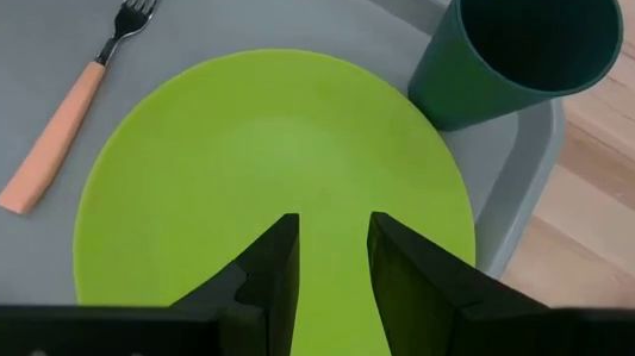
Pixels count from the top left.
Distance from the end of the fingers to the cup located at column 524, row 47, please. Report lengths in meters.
0.193 m
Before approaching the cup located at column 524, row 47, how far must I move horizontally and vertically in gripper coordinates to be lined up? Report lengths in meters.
0.125 m to the right, 0.041 m up
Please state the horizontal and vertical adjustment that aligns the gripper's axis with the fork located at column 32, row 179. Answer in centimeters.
17.7 cm to the left, 3.8 cm down
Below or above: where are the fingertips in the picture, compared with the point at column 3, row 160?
below
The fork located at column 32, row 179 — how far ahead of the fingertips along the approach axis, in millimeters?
127 mm
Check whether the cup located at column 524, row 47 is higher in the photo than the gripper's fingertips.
yes
